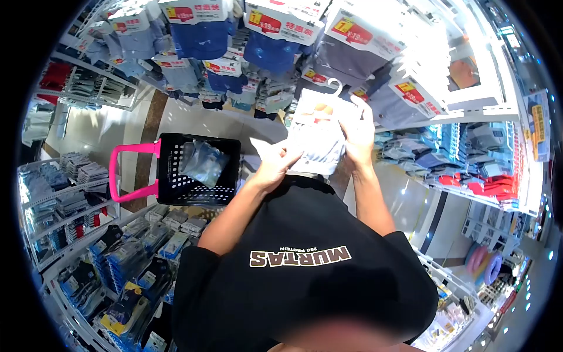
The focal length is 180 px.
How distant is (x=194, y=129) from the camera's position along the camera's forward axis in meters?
1.446

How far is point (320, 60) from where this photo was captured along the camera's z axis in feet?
0.881

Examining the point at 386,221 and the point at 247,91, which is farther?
the point at 247,91

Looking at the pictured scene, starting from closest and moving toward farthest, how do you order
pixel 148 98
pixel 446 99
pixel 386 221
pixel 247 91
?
pixel 446 99, pixel 386 221, pixel 247 91, pixel 148 98

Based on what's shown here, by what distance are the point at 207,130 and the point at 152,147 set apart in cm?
79.0

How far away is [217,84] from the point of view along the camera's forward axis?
0.476 m

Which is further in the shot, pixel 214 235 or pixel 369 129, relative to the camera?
pixel 214 235

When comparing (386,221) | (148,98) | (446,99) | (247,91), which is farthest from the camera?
(148,98)

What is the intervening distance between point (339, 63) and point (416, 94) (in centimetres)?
15.9

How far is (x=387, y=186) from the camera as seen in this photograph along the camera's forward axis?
1.747 metres

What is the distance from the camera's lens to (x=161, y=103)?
4.346 feet

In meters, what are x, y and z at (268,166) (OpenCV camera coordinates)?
(-0.050, -0.043, 0.362)

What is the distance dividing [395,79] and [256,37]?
272mm

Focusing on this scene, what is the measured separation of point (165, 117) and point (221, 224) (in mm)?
1711

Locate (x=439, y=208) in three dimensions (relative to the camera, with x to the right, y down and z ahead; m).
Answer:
(2.431, 0.348, 2.238)

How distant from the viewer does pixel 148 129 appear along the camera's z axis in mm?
1361

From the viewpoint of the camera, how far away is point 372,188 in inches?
13.88

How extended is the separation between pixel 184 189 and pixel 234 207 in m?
0.999

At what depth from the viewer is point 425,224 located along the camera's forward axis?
7.219ft

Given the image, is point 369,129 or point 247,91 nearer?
point 369,129

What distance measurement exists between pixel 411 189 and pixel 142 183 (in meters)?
3.167

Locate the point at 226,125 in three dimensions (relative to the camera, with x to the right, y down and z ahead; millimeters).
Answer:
(-590, -550, 1441)

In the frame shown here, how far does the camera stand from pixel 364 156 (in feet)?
1.057
